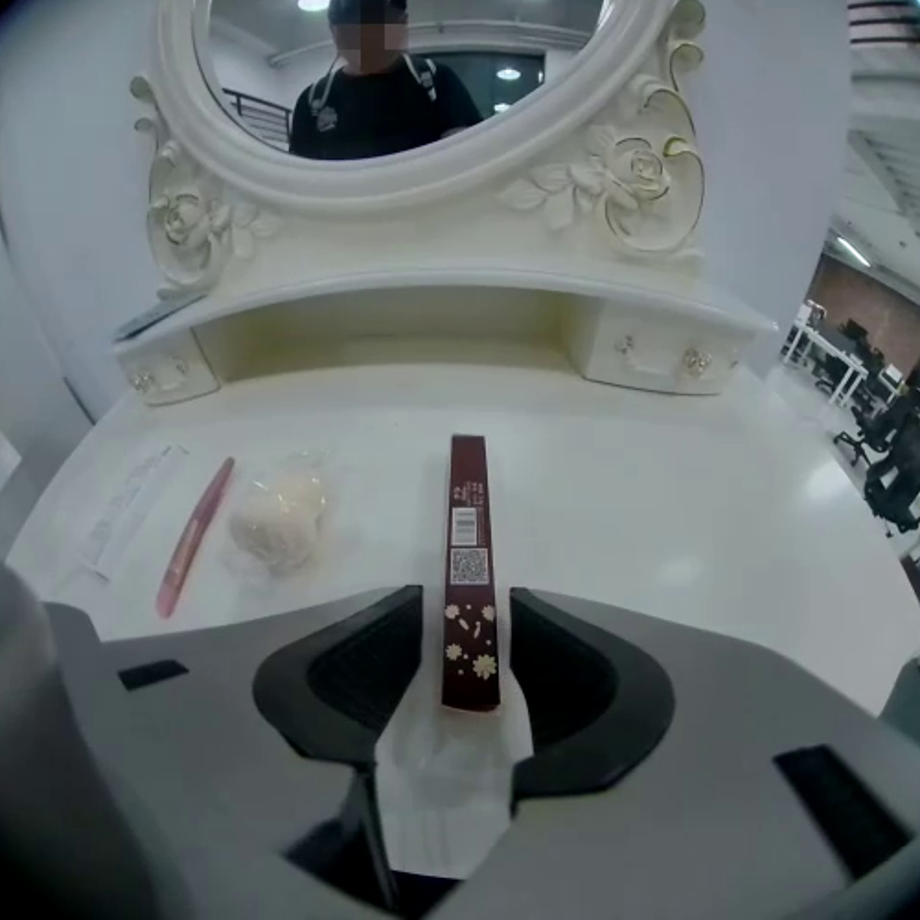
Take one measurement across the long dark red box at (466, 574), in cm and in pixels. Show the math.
True size ≈ 1.9 cm
Edges: (446, 574), (494, 574)
Size in pixels = 494 - 446 = 48 px
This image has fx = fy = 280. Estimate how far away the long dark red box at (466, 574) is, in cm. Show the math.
Distance = focal length * true size / size in pixels = 280 * 1.9 / 48 = 11.1 cm
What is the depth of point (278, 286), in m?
0.176
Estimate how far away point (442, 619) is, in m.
0.109
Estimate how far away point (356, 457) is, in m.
0.174
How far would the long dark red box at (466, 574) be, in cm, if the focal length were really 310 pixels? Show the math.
Distance = focal length * true size / size in pixels = 310 * 1.9 / 48 = 12.3 cm
